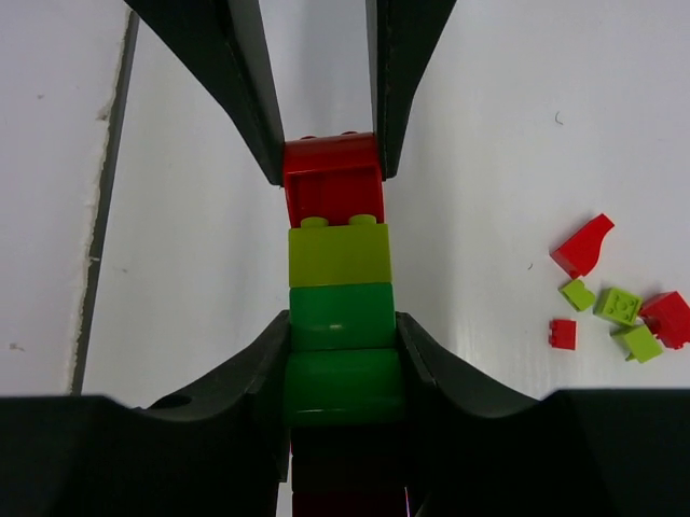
- How much distance lies between the spot at (610, 204) and the spot at (621, 206), point to point? (in centimeters) Just the number.
= 0.6
- delta depth the spot at (118, 339) vs the spot at (567, 264)? (in centimeters) Just the number.
= 4.0
- how far is the spot at (450, 208) from the spot at (118, 339) in real life
(in centimeters) Just the number.
= 22.5
- is the spot at (621, 206) closer than 10 centimetres to the camera
= No
- is the spot at (384, 301) more distant from the lens than the spot at (436, 254)
= No
- Judging from the image, how far is the spot at (384, 301) from the spot at (436, 254)? (in centimeters) Just the number.
= 12.9
- I want to know how far the spot at (450, 208) is from the camera. (in centimeters) Just the number.
= 25.3
